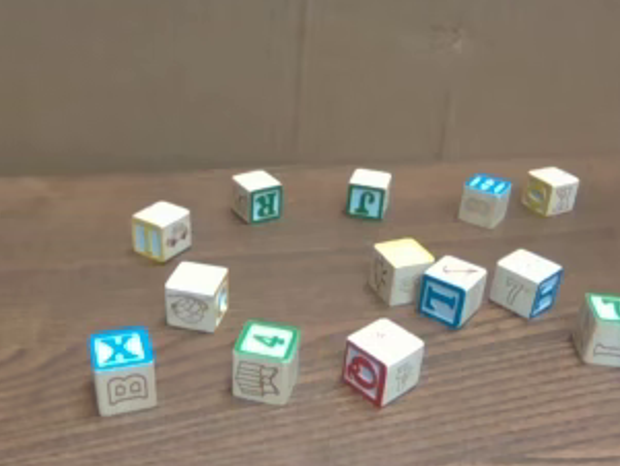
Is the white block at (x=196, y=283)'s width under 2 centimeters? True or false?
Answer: False
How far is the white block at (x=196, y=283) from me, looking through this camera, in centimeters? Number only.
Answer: 40.1
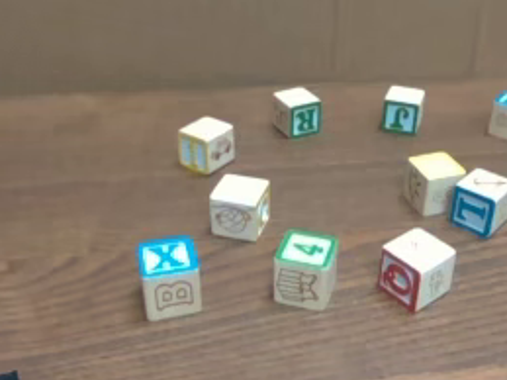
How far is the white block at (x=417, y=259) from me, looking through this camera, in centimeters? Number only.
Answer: 34.8
